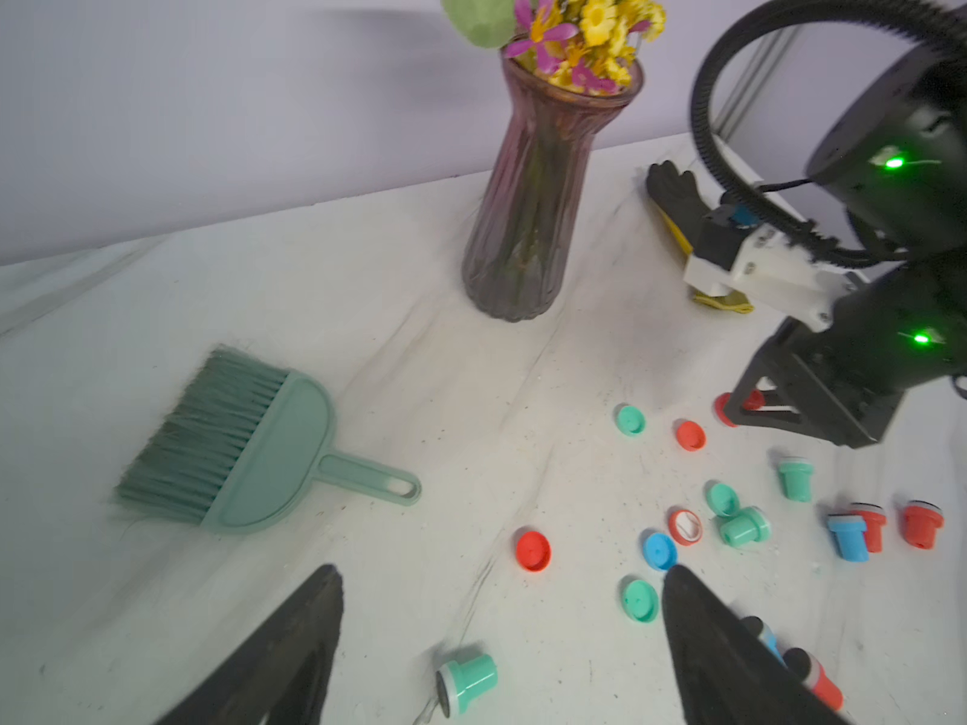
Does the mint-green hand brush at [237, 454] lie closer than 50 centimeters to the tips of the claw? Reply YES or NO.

YES

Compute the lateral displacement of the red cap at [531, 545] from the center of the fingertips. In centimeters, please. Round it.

2 centimeters to the right, more or less.

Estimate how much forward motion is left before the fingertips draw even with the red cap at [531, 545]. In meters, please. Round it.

0.16 meters forward.

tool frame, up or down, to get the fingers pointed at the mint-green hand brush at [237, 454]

It's down in the gripper's frame.

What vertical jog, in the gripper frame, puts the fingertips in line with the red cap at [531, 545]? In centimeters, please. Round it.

The gripper should go 17 centimeters down.

